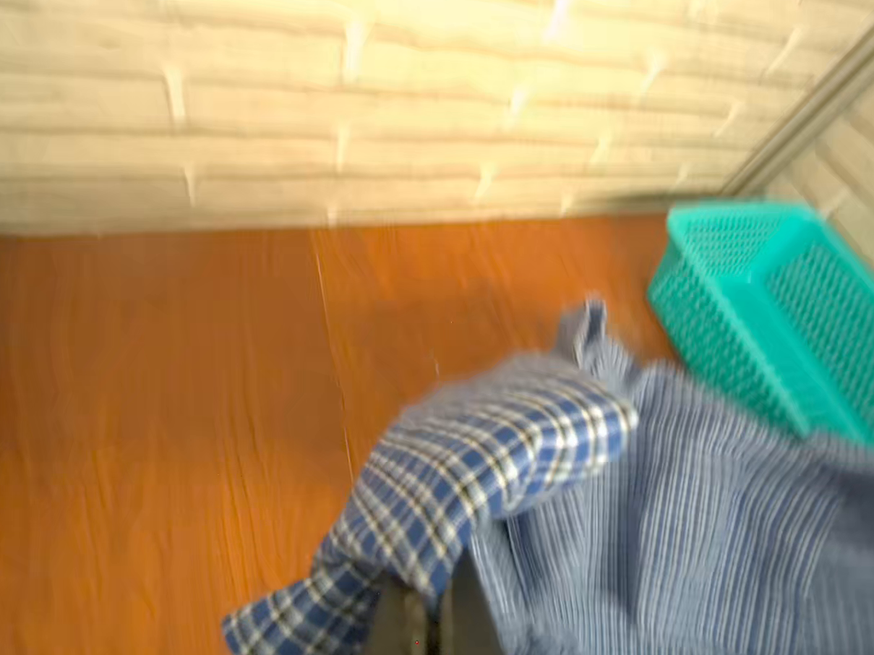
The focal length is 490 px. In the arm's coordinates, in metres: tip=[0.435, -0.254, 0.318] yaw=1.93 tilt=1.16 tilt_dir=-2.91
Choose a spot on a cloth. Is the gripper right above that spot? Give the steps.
Cloth: pixel (408, 505)
Where the gripper would land: (304, 640)
Offset right in the picture ≈ -0.007 m, ignoring height (the point only appears right of the landing spot because of the viewpoint)
Offset up in the picture ≈ 0.004 m
Picture right, in the arm's axes = (cos(yaw), sin(yaw)) = (cos(1.93), sin(1.93)) = (-0.352, 0.936)
Picture up, in the arm's axes = (-sin(yaw), cos(yaw)) = (-0.936, -0.352)
Move = offset right × picture right + offset up × picture up = -0.007 × (-0.352, 0.936) + 0.004 × (-0.936, -0.352) = (-0.001, -0.008) m
New position = tip + move = (0.435, -0.254) + (-0.001, -0.008) = (0.434, -0.262) m
Distance to move = √((-0.001)² + (-0.008)²) = 0.008 m
Lined up (within 0.02 m)? 0.008 < 0.02, so yes
